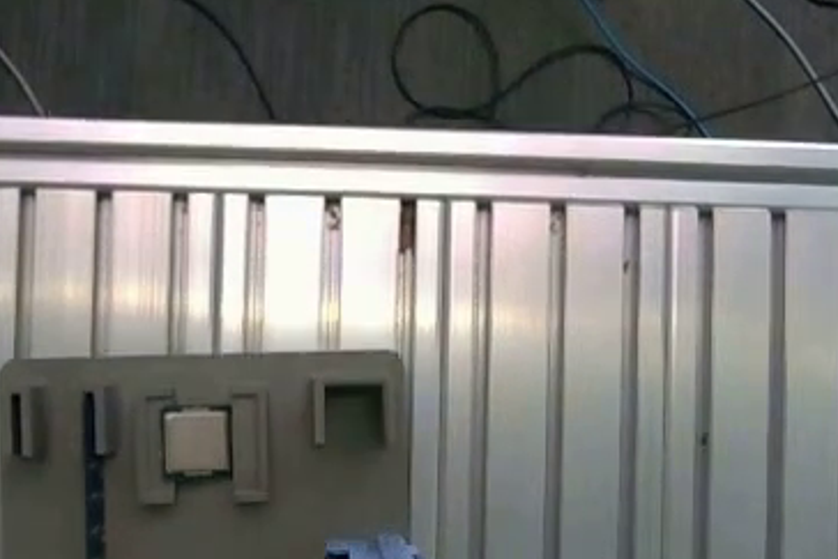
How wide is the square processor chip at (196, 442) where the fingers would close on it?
0.032 m.
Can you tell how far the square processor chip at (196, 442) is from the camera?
0.460 m.
